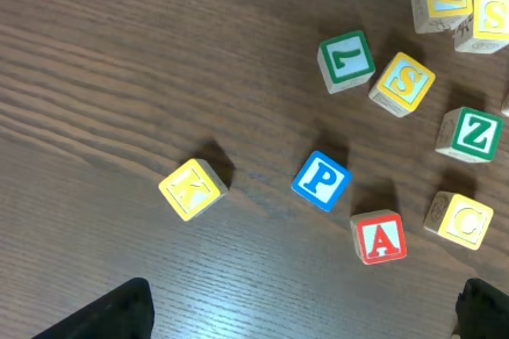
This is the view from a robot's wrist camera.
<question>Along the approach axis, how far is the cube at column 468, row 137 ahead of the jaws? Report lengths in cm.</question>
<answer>The cube at column 468, row 137: 16.1 centimetres.</answer>
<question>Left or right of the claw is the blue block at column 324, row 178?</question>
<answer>Right, I think.</answer>
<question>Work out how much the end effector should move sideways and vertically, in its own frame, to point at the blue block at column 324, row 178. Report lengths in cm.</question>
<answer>Go 1.5 centimetres to the right and 4.2 centimetres down.</answer>
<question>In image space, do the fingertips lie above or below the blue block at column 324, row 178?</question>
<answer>The fingertips appear below the blue block at column 324, row 178 in the camera image.</answer>
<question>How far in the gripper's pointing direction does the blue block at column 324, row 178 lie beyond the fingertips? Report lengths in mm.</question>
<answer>Close to 147 millimetres.</answer>
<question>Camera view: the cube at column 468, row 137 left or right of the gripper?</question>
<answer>Right, as far as I can tell.</answer>
